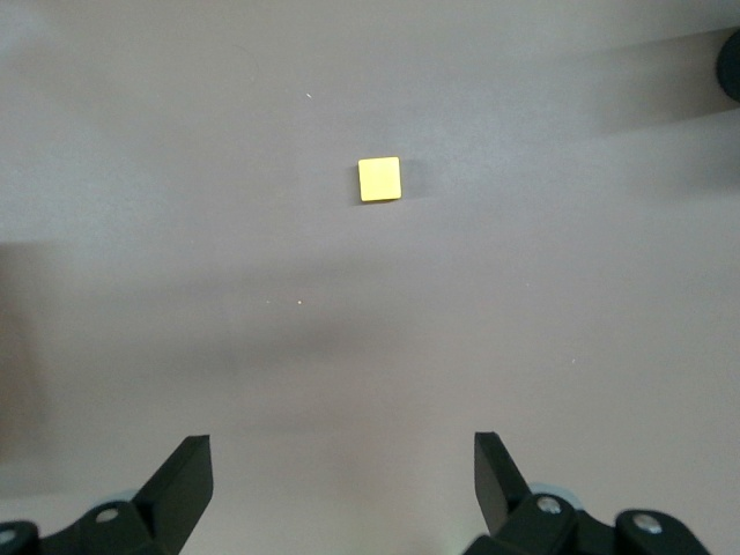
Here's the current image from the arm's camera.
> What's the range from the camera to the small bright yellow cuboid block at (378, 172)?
~21.7 inches
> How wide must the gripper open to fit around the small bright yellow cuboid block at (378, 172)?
~1.9 inches
